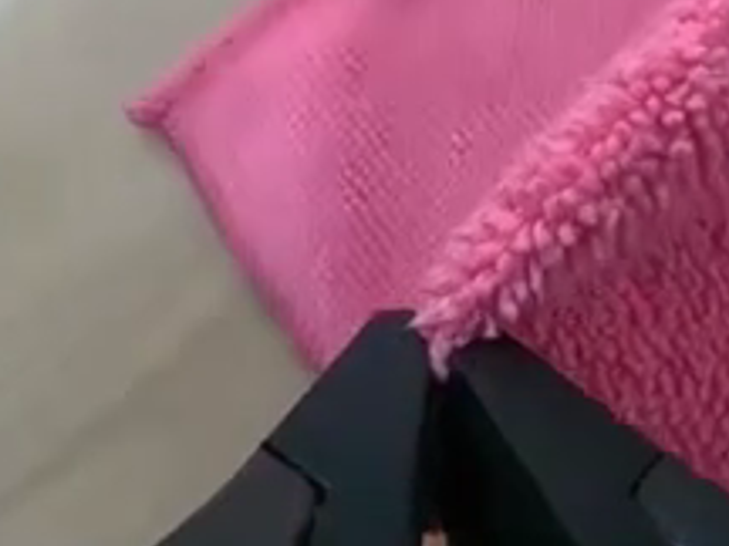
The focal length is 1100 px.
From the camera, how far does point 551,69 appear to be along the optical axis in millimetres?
161

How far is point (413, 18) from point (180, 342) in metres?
0.061

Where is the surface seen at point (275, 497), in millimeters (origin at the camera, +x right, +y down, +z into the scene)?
(-6, 14, 69)

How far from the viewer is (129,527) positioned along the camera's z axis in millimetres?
166

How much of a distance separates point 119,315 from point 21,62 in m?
0.046

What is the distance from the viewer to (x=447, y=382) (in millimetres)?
91

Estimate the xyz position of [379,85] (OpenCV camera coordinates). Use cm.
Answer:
(0.2, -2.9, 16.6)

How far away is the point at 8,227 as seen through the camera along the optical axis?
17.4 cm

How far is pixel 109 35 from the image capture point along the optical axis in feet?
0.574

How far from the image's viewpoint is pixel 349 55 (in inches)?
6.58

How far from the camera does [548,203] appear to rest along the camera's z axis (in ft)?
0.358

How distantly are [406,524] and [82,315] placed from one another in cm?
11.4

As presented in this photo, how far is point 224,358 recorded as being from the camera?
0.544 ft

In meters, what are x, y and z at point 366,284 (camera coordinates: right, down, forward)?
(0.000, 0.001, 0.161)

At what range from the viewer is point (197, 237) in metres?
0.169

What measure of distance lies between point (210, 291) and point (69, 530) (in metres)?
0.042
